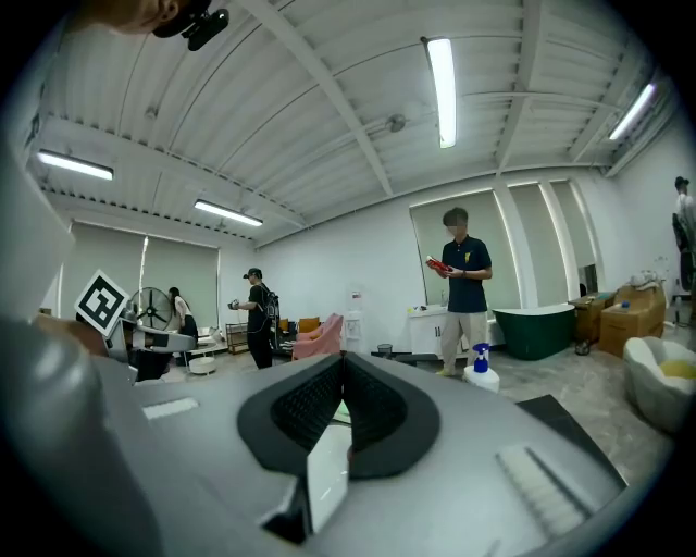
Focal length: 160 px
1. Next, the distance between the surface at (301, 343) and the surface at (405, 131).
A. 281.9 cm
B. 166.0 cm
A.
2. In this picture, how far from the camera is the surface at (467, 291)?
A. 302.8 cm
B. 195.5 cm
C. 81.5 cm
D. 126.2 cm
D.
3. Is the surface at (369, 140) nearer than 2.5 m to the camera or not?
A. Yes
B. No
A.
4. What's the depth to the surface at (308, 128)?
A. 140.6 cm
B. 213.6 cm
A.
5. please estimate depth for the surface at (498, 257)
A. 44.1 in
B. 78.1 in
B.
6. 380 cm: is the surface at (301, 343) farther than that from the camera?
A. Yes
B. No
B.
